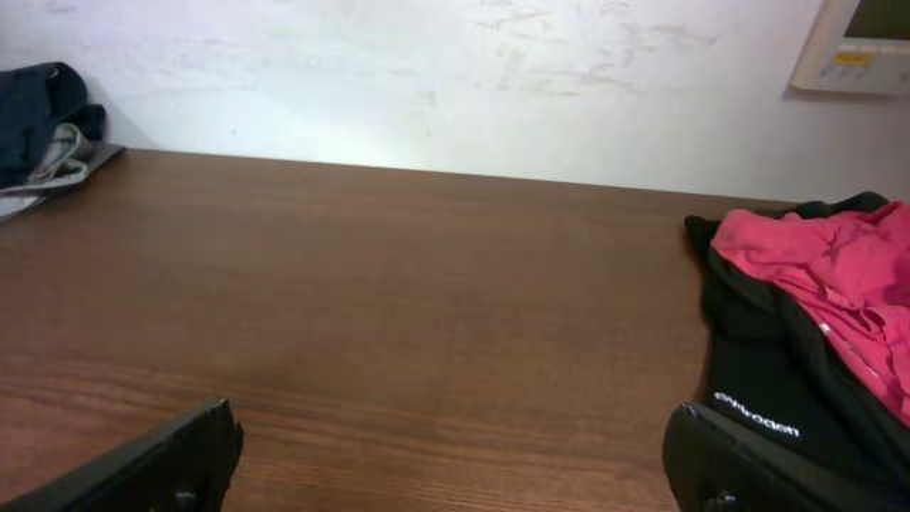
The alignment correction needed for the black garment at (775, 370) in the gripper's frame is 23.6 cm to the right and 14.4 cm down.
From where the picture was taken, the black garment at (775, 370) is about 33.3 cm away.
